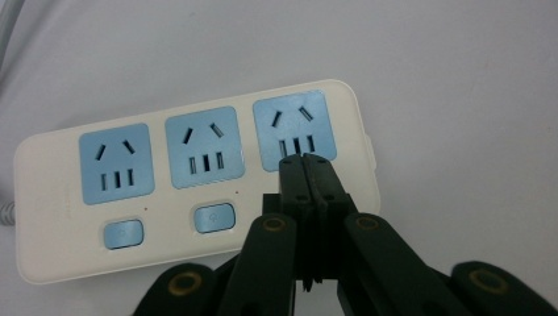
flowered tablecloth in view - nope
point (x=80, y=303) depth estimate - 14.9 centimeters
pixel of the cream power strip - (x=199, y=191)
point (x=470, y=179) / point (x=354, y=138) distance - 7.7 centimeters
